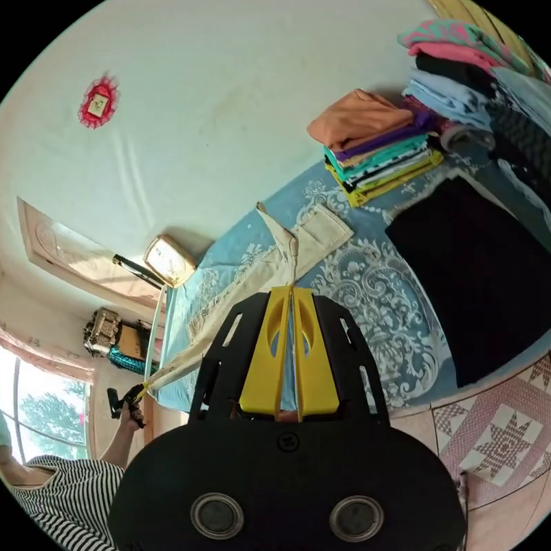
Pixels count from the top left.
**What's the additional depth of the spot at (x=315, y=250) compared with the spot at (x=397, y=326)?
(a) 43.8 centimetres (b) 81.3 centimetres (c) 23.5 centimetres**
(c)

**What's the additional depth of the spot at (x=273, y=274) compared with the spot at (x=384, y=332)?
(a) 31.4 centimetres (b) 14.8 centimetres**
(a)

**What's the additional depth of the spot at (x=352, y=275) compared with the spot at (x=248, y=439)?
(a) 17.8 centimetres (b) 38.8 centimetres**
(b)

